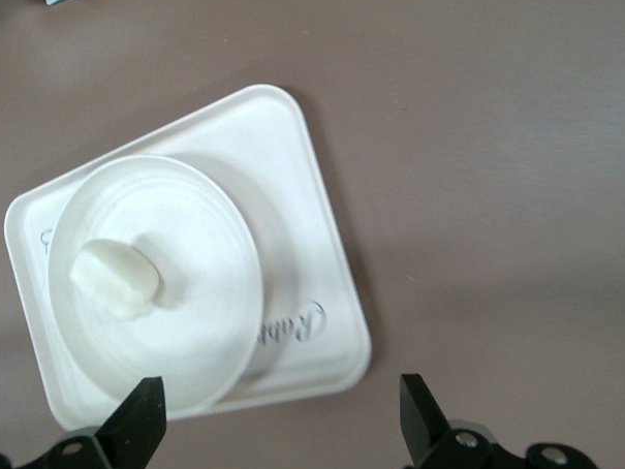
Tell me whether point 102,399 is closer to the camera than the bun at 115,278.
no
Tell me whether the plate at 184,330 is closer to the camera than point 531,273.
no
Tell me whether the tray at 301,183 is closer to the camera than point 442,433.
no
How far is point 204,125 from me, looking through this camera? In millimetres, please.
about 300mm
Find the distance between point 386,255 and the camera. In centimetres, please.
about 26.6cm
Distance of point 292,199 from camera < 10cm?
no
